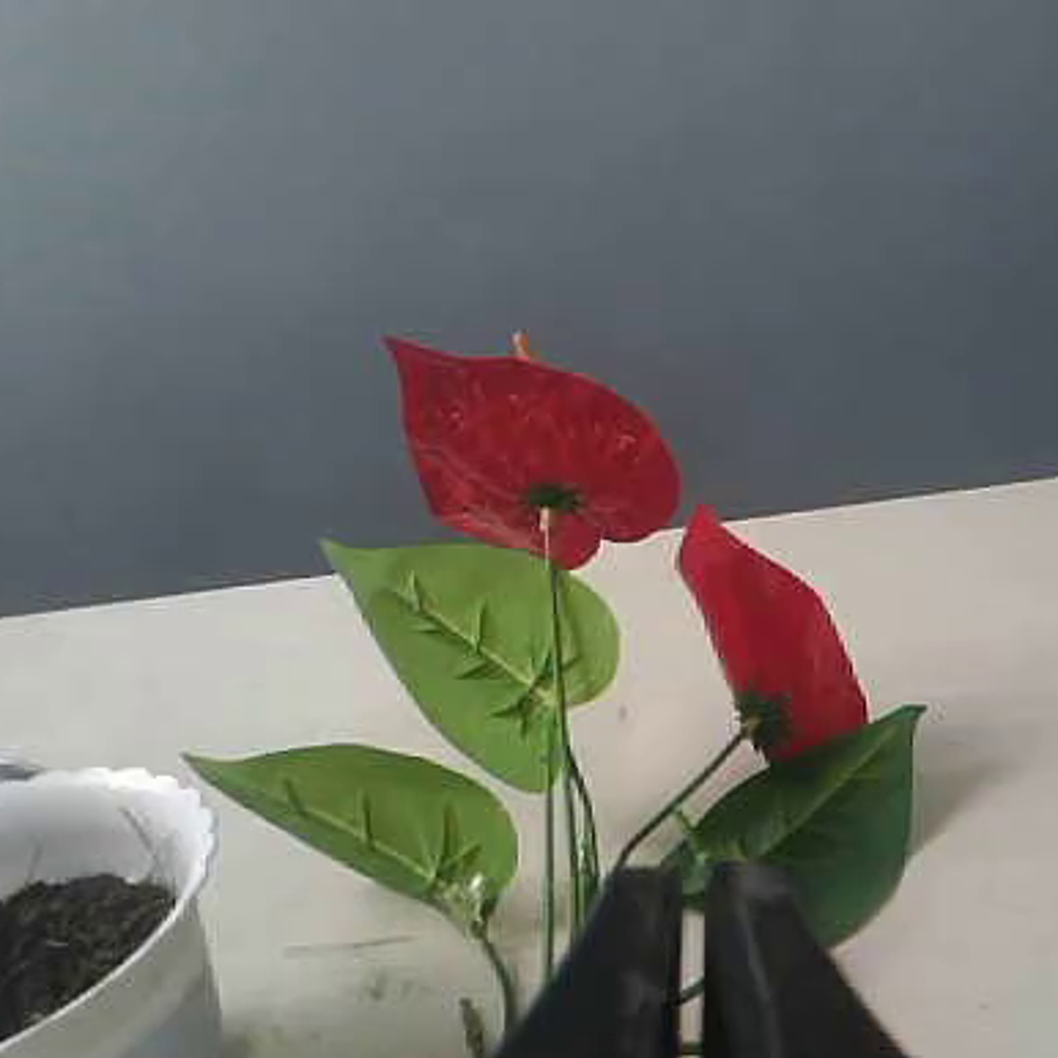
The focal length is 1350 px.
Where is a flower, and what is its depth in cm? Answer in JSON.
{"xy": [549, 453], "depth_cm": 45.4}
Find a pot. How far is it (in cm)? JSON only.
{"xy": [23, 1056], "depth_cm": 30.8}
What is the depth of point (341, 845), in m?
0.44
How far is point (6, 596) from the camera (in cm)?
102.4
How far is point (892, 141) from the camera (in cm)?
90.1
